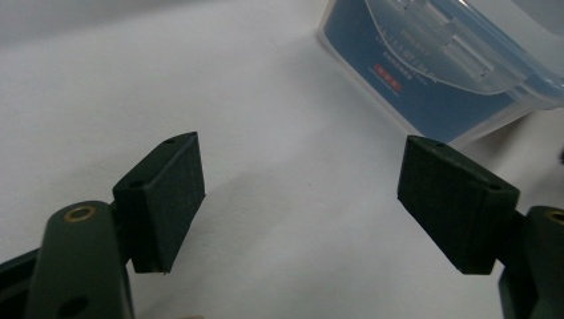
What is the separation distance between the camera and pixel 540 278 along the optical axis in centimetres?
5.5

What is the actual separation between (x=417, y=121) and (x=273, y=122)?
0.263 feet

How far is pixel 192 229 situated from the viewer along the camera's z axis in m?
0.118

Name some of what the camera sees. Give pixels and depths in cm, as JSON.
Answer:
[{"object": "container", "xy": [439, 73], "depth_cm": 13.1}]

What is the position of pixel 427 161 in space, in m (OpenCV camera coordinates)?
(0.045, 0.001, 0.089)

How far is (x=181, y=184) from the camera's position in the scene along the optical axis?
8.6 centimetres

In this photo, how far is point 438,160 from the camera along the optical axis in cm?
8.4

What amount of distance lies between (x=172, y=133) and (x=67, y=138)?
42 millimetres

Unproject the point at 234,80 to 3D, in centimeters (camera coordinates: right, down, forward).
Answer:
(-2.6, -4.3, 15.7)

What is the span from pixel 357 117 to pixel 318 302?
0.100m

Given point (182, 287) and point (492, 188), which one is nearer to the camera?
point (492, 188)

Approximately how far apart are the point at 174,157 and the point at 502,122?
139mm

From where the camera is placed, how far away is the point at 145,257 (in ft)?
0.241

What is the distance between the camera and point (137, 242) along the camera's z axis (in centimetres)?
7.2

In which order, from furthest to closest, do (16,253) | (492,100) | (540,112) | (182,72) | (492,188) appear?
(540,112), (182,72), (492,100), (16,253), (492,188)

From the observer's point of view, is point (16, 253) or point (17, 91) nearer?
point (16, 253)

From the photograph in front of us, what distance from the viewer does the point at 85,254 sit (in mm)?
57

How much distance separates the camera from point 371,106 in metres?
0.173
